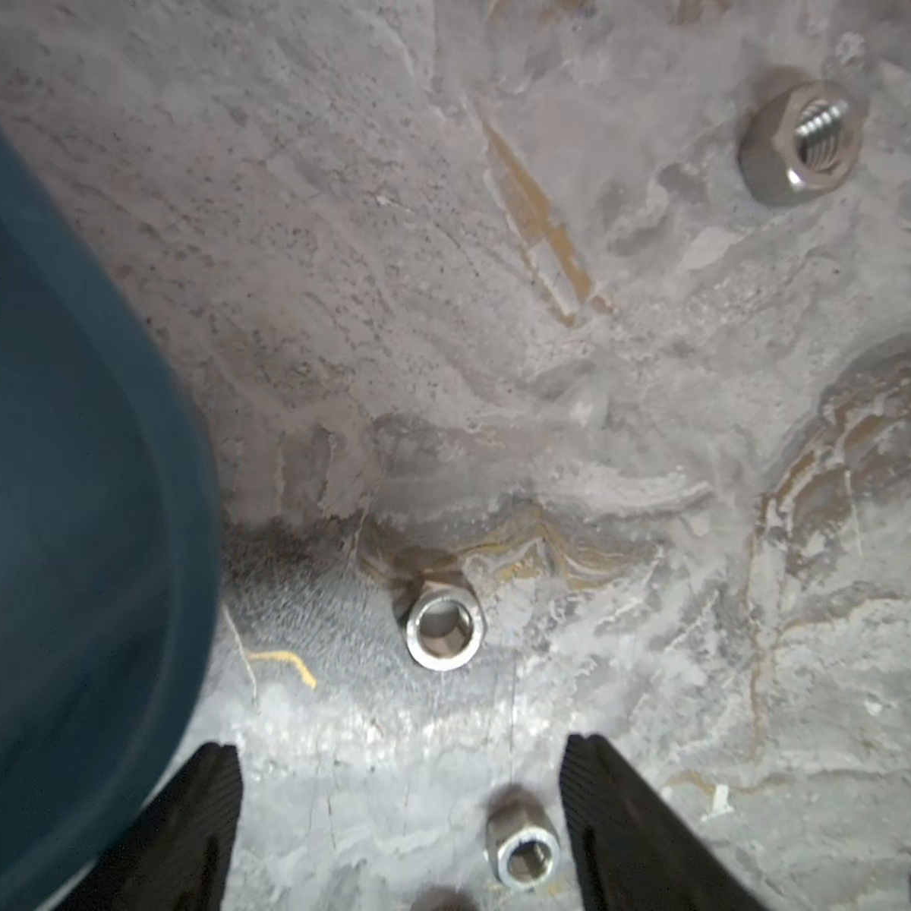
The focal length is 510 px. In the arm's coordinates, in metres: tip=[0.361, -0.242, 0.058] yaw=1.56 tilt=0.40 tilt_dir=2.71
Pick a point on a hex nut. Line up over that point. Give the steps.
Hex nut: pixel (802, 140)
Where the gripper would land: (373, 651)
Error right in the image ≈ 0.109 m
Error up in the image ≈ 0.124 m
Image right, in the arm's axes = (cos(yaw), sin(yaw)) = (cos(1.56), sin(1.56)) = (0.011, 1.000)
Image up, in the arm's axes = (-sin(yaw), cos(yaw)) = (-1.000, 0.011)
Move = error right × image right + error up × image up = 0.109 × (0.011, 1.000) + 0.124 × (-1.000, 0.011) = (-0.123, 0.110) m
New position = tip + move = (0.361, -0.242) + (-0.123, 0.110) = (0.238, -0.132) m
Distance to move = √((-0.123)² + 0.110²) = 0.165 m
Lined up before moving (within 0.02 m)? 0.165 ≥ 0.02, so no
